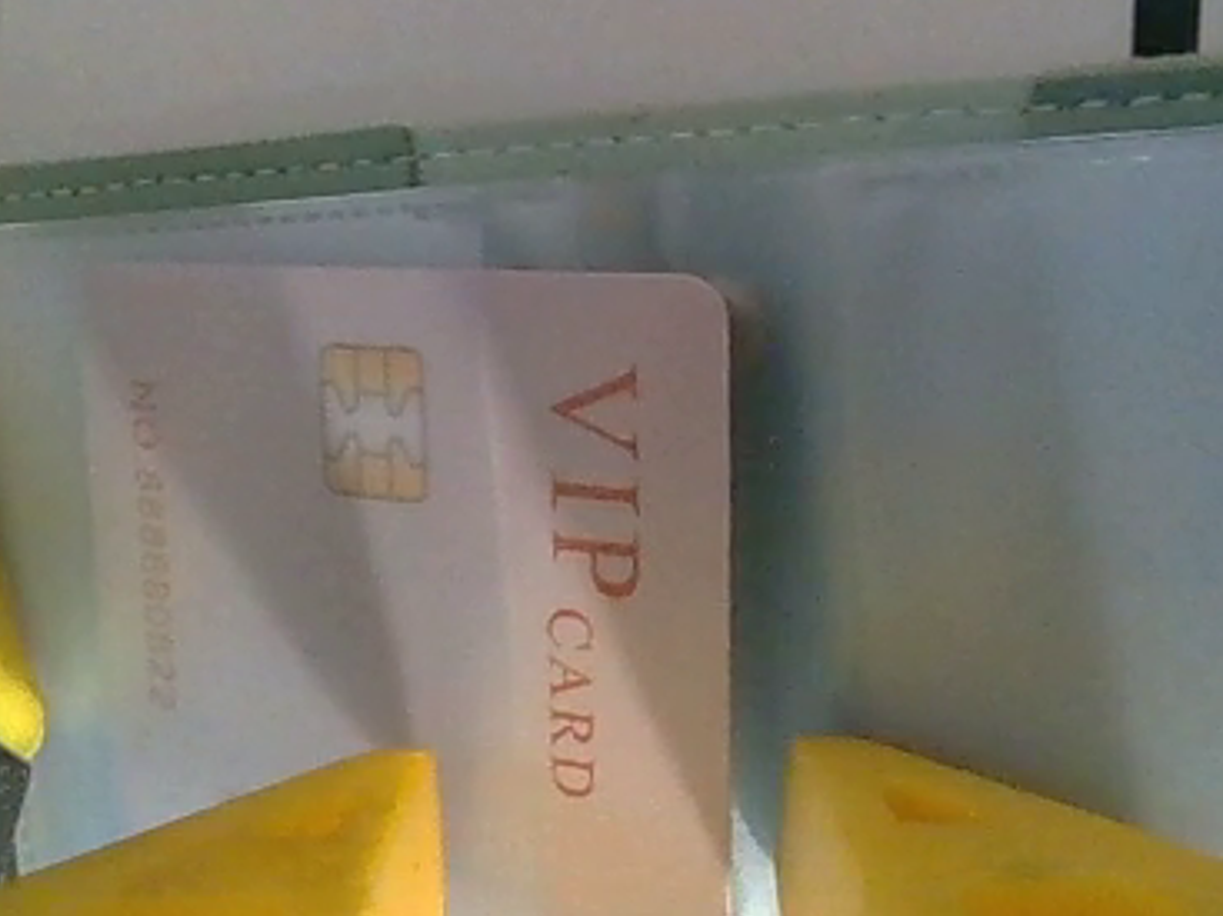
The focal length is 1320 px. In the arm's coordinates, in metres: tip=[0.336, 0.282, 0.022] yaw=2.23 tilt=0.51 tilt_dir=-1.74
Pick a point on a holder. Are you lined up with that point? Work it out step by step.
Holder: pixel (684, 138)
Going straight down, the gripper lands at: (622, 802)
Offset right in the image ≈ 0.004 m
Offset up in the image ≈ 0.048 m
Image right, in the arm's axes = (cos(yaw), sin(yaw)) = (cos(2.23), sin(2.23)) = (-0.612, 0.790)
Image up, in the arm's axes = (-sin(yaw), cos(yaw)) = (-0.790, -0.612)
Move = offset right × image right + offset up × image up = 0.004 × (-0.612, 0.790) + 0.048 × (-0.790, -0.612) = (-0.040, -0.026) m
Target = tip + move = (0.336, 0.282) + (-0.040, -0.026) = (0.296, 0.256) m
Distance to move = √((-0.040)² + (-0.026)²) = 0.048 m
Lined up (within 0.02 m)? 0.048 ≥ 0.02, so no
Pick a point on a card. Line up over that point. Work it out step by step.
Card: pixel (588, 517)
Going straight down, the gripper lands at: (622, 802)
Offset right in the image ≈ -0.001 m
Offset up in the image ≈ 0.021 m
Image right, in the arm's axes = (cos(yaw), sin(yaw)) = (cos(2.23), sin(2.23)) = (-0.612, 0.790)
Image up, in the arm's axes = (-sin(yaw), cos(yaw)) = (-0.790, -0.612)
Move = offset right × image right + offset up × image up = -0.001 × (-0.612, 0.790) + 0.021 × (-0.790, -0.612) = (-0.016, -0.014) m
Target = tip + move = (0.336, 0.282) + (-0.016, -0.014) = (0.320, 0.268) m
Distance to move = √((-0.016)² + (-0.014)²) = 0.021 m
Lined up before moving (within 0.02 m)? 0.021 ≥ 0.02, so no
